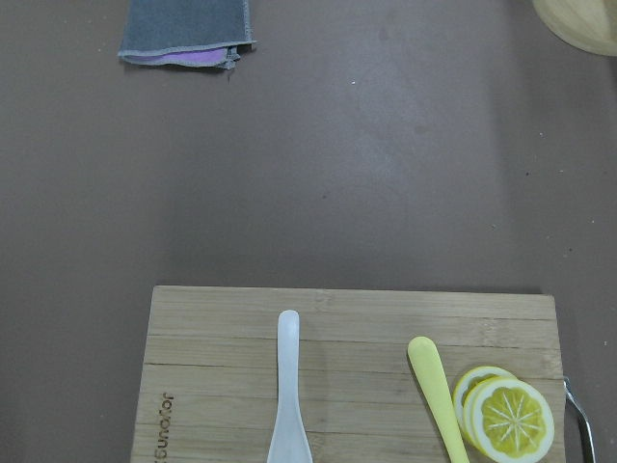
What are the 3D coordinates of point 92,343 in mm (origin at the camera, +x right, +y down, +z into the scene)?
(-186, 97, 380)

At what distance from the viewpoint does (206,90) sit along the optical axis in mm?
445

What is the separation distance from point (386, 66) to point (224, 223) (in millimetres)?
223

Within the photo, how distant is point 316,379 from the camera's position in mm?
348

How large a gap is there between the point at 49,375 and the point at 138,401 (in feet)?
0.29

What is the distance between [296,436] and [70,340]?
0.689 feet

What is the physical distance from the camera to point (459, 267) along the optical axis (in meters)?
0.38

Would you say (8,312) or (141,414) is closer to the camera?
(141,414)

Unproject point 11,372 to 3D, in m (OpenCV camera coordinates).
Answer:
(-0.253, 0.121, 0.376)

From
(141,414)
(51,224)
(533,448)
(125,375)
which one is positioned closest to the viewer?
(533,448)

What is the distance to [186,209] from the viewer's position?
41.1 cm

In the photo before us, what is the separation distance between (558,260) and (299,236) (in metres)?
0.22

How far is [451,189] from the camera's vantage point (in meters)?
0.40

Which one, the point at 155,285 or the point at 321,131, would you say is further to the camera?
the point at 321,131

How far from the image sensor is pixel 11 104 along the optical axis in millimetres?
450

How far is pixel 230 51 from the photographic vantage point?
44.9 centimetres

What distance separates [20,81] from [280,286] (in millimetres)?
347

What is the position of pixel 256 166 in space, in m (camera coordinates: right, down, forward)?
(-0.050, -0.060, 0.420)

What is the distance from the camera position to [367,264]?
0.39 metres

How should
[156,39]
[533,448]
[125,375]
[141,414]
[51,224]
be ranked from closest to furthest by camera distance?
1. [533,448]
2. [141,414]
3. [125,375]
4. [51,224]
5. [156,39]

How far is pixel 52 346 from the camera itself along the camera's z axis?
380 millimetres

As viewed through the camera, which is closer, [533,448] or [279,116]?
[533,448]

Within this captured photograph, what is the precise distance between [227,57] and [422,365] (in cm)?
34.1
